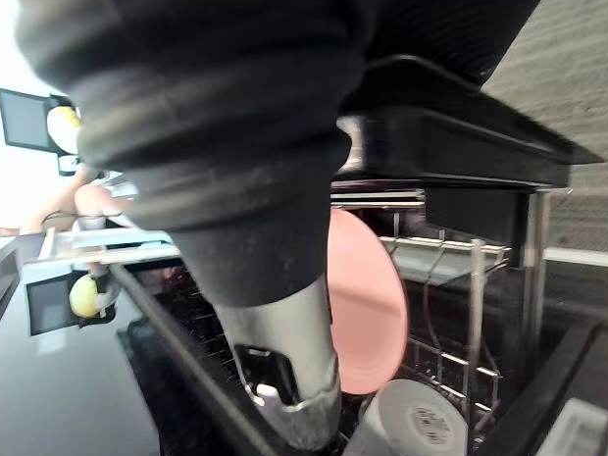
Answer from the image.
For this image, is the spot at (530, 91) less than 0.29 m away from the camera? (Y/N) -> N
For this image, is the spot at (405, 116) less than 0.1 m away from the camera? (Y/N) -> Y
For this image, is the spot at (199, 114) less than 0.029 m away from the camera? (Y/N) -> N
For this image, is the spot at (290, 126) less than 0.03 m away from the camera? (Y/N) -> N
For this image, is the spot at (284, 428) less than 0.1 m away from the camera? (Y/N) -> Y
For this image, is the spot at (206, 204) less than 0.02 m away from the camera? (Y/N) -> N
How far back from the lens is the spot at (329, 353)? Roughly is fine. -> 0.08 m
